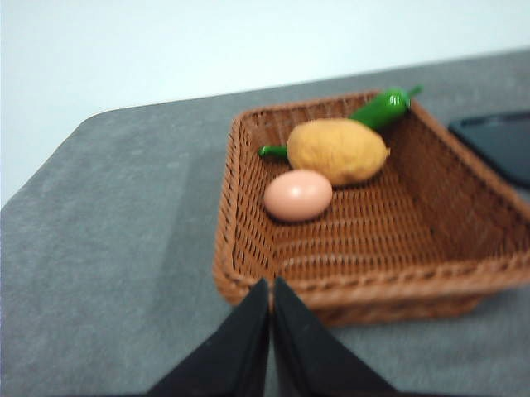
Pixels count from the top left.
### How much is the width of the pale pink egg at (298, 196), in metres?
Around 0.058 metres, I'd say.

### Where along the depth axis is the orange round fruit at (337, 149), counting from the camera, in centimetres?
Roughly 33.3 centimetres.

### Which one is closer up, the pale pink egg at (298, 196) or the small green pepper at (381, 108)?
The pale pink egg, I think.

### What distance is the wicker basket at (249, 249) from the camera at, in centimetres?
Its depth is about 26.8 centimetres.

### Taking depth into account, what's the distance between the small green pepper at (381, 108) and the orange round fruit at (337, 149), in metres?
Roughly 0.087 metres.

